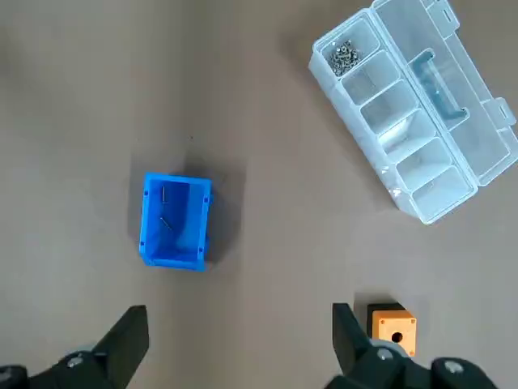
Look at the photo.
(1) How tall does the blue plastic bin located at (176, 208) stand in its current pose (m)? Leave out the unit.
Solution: 0.076
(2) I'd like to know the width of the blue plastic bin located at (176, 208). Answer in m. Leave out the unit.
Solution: 0.111
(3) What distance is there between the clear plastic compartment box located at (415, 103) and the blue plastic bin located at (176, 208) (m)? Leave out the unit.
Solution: 0.470
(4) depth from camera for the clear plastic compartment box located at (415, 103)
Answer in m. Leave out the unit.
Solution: 0.521
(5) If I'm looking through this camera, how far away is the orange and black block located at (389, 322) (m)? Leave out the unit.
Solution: 0.576
